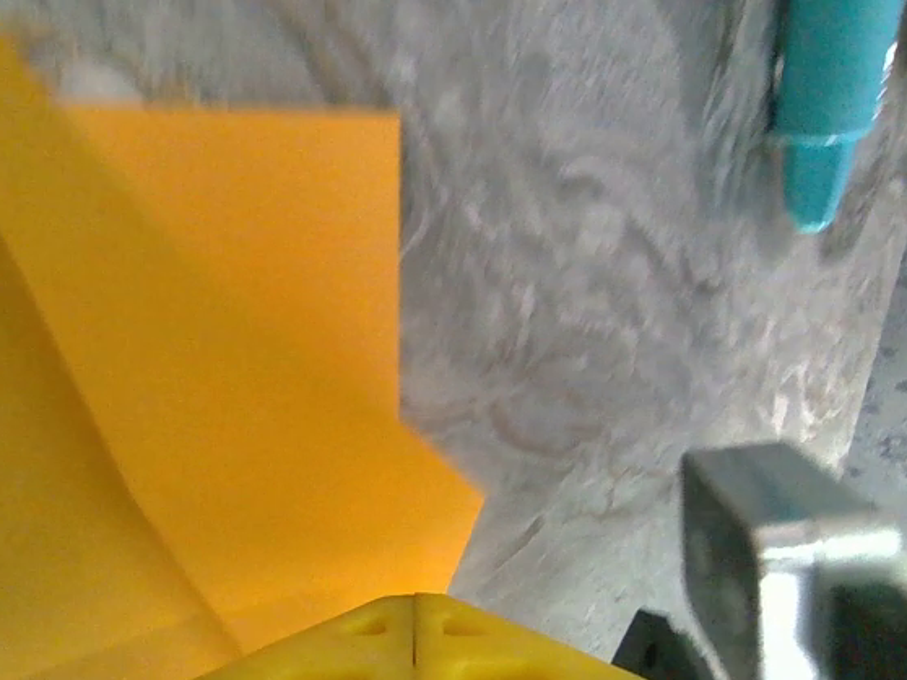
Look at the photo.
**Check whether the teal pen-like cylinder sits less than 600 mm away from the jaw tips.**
Yes

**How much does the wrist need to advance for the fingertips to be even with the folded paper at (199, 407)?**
22 mm

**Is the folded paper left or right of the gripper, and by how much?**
Left by 34 mm

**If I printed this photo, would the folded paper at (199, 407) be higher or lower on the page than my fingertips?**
Higher

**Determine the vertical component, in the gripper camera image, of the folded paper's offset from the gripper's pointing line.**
Up by 25 mm

